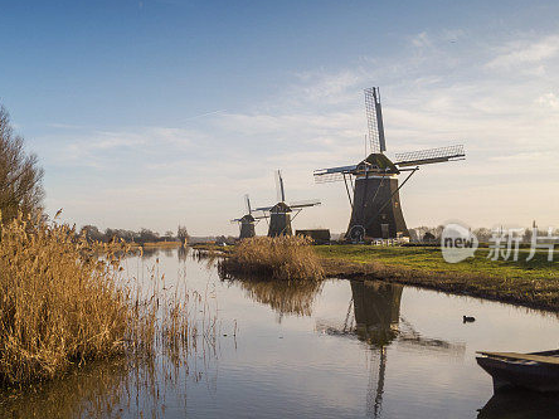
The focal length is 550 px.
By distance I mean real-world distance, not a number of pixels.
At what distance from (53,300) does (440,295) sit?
1671 centimetres

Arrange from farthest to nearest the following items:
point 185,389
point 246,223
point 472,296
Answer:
point 246,223 > point 472,296 > point 185,389

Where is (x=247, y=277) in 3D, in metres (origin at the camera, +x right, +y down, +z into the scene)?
(-1.73, 3.59, 28.64)

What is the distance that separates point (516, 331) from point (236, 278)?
53.9ft

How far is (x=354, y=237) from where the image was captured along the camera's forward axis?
48145 mm

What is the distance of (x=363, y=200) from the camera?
47.6 meters

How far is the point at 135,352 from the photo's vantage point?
10048mm

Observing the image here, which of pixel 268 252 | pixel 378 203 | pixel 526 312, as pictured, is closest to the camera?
pixel 526 312

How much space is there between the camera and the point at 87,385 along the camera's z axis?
311 inches

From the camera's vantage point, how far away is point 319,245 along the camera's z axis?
159 feet

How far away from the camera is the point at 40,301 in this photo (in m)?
8.01

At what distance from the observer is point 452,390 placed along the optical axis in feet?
28.3

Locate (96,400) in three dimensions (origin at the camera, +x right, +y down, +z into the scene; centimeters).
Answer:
(-253, 265, 725)

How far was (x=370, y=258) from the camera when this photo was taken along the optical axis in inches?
1426

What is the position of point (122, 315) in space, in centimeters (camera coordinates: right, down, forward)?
(-301, 204, 1021)

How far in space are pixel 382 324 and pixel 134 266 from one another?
23.7m

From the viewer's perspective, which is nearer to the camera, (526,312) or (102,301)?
(102,301)

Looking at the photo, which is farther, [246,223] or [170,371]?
[246,223]

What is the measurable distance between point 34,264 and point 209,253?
134ft

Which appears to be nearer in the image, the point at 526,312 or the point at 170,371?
the point at 170,371

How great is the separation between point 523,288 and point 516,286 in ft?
2.31

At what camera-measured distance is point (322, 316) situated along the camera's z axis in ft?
52.3

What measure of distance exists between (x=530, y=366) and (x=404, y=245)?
3598 centimetres
